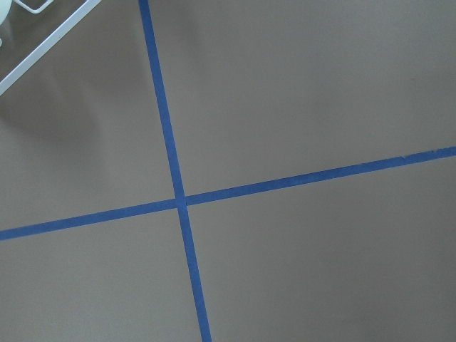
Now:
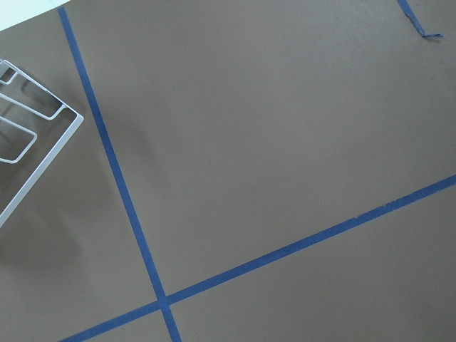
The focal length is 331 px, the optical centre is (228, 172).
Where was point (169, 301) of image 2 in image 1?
[187, 201]
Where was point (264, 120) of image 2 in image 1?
[332, 27]
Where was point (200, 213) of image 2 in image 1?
[238, 117]
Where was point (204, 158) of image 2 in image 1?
[254, 56]
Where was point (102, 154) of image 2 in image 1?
[139, 26]
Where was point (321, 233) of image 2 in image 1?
[362, 165]
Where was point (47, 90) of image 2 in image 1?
out of view
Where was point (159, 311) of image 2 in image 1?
[176, 209]
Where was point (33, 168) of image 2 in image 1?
[56, 25]
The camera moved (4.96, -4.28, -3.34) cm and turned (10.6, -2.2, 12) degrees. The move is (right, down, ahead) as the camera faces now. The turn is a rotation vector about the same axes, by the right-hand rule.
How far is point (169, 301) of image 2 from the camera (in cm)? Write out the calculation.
Match in image 1: (187, 201)
Lens distortion: small
Corrected for the turn = (187, 201) rotated by (-10.6, 2.2, -12) degrees = (212, 271)
Shift in x = 212 − 169 = 43 px
Pixels from centre = 212 − 228 = -16 px
Depth = (focal length × move right − pixels from centre × move ahead) ÷ shift = (331 × 4.96 − (-16) × (-3.34)) ÷ 43 = (1641.76 − 53.44) ÷ 43 = 1588.32 ÷ 43 = 36.9 cm
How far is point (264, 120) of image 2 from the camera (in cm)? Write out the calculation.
Match in image 1: (332, 27)
Lens distortion: small
Corrected for the turn = (332, 27) rotated by (-10.6, 2.2, -12) degrees = (314, 75)
Shift in x = 314 − 264 = 50 px
Pixels from centre = 314 − 228 = 86 px
Depth = (focal length × move right − pixels from centre × move ahead) ÷ shift = (331 × 4.96 − 86 × (-3.34)) ÷ 50 = (1641.76 − (-287.24)) ÷ 50 = 1929 ÷ 50 = 38.6 cm
